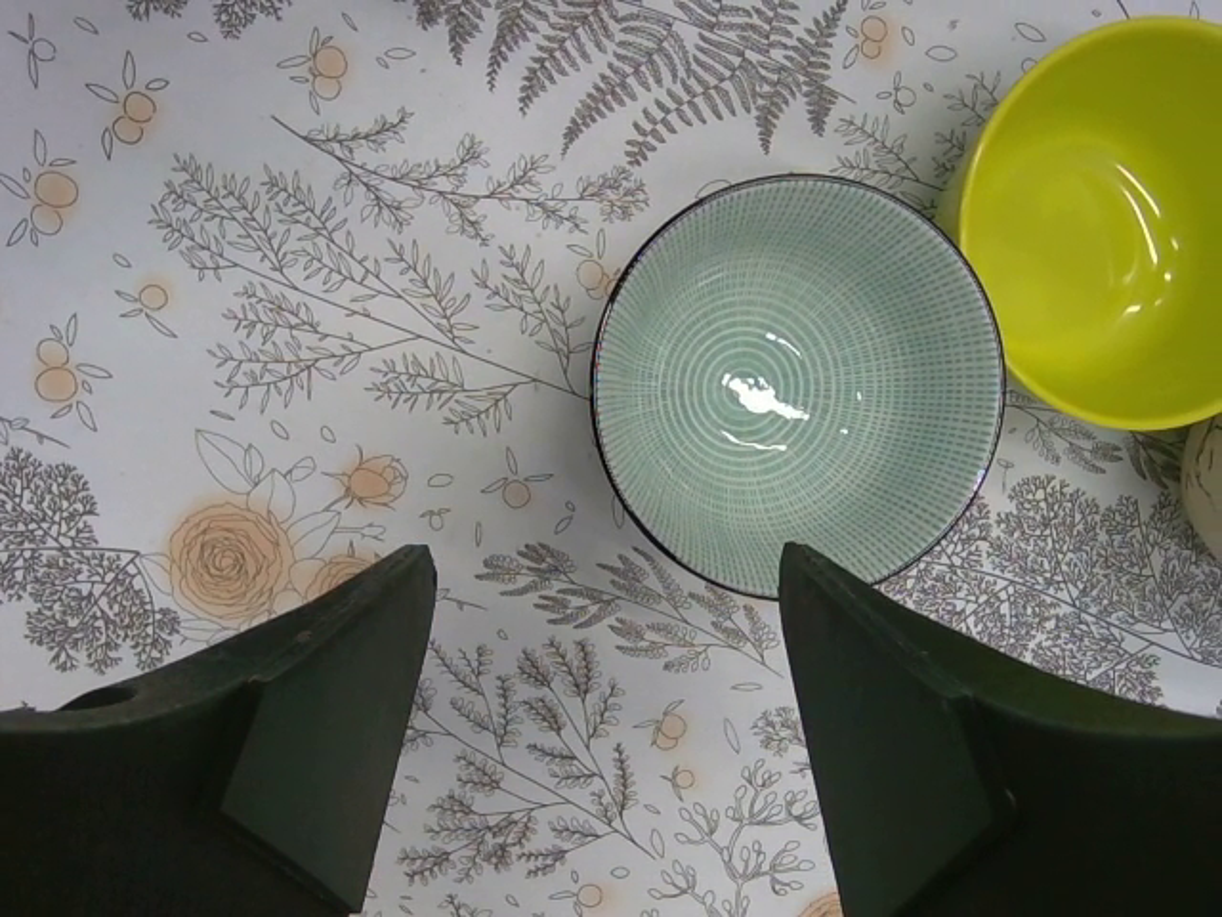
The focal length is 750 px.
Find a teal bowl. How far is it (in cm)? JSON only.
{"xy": [799, 383], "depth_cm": 23.5}
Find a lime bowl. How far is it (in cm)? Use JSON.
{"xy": [1108, 220], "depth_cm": 24.9}
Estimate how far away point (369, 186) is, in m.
0.240
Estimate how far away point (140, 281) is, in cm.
23.7
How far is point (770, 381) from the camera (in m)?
0.235
